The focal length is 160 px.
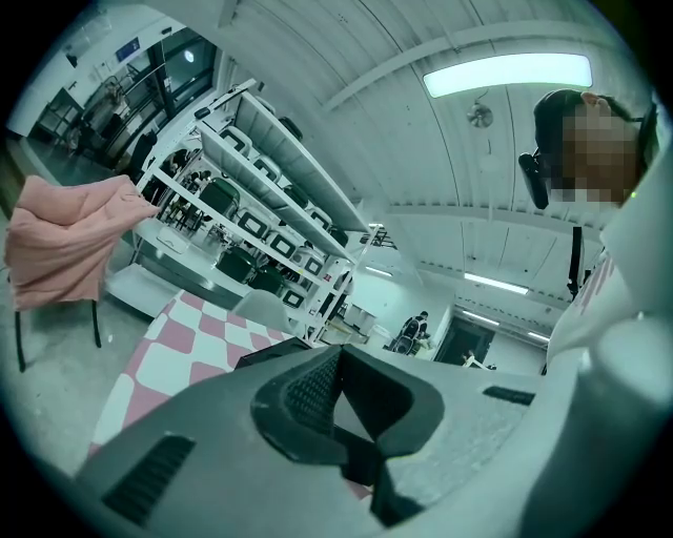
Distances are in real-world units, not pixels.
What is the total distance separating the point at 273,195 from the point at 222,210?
45.2cm

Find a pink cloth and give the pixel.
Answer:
(64, 242)

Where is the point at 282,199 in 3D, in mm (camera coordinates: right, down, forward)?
(-446, -558, 1173)

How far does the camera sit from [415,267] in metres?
4.069

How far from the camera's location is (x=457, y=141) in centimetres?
116.5

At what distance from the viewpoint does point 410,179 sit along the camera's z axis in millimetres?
2043

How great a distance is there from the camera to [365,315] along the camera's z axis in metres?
5.399

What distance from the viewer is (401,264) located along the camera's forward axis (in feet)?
16.277

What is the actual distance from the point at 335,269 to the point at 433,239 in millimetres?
2300

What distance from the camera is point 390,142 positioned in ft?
5.490

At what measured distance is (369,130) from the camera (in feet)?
5.436

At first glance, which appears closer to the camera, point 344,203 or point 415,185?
point 344,203

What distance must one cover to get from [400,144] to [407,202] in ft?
3.461

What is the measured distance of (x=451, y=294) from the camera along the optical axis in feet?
13.146

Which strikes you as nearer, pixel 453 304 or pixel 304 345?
pixel 304 345

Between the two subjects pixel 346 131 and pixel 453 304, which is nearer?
pixel 346 131

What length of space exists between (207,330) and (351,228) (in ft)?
6.589

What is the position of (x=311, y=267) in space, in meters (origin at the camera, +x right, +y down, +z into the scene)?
(-0.285, -0.014, 1.699)
